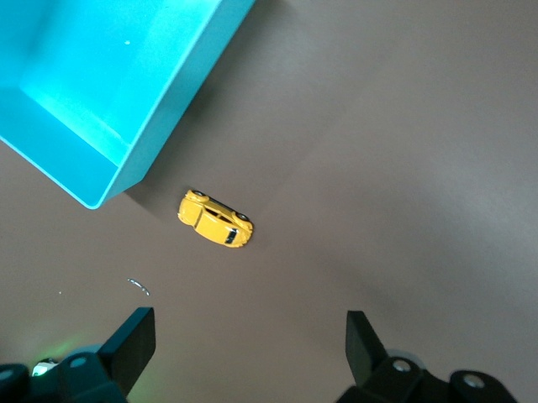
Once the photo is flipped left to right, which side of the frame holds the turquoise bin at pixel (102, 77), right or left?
right
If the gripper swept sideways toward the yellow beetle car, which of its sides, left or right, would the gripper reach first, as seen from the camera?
right
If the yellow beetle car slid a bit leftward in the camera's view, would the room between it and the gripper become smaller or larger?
larger
